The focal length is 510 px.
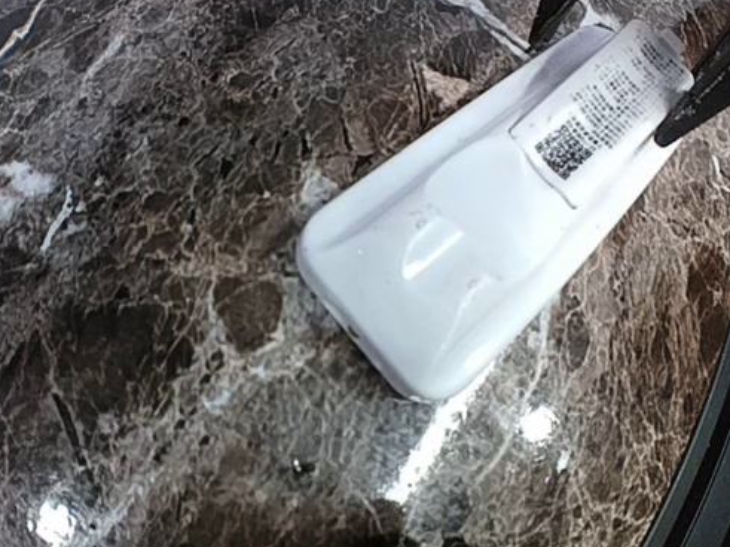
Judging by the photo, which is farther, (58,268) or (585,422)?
(585,422)

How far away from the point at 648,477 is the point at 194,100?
164mm

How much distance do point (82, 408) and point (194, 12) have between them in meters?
0.111

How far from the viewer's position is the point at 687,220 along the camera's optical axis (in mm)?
153

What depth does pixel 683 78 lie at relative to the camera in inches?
4.34

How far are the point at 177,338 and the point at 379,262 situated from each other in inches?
1.85

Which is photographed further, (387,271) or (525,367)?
(525,367)

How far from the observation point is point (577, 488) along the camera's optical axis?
12.0 cm

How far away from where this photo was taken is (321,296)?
0.344ft

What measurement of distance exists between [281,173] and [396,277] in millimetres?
42

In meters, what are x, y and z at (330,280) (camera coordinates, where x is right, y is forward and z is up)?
(-0.007, 0.101, -0.001)

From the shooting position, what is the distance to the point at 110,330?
103mm

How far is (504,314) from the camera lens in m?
0.104

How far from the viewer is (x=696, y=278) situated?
14.7 cm

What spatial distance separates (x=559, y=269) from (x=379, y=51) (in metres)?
0.079

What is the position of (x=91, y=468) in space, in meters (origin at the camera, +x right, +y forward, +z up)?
(-0.059, 0.094, -0.043)

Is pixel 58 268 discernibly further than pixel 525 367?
No

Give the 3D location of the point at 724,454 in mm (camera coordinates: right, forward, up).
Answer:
(122, 135, -57)

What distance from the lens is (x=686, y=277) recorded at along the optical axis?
0.479ft

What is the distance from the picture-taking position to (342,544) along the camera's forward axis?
0.103 metres

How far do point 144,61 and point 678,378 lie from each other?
18.0cm
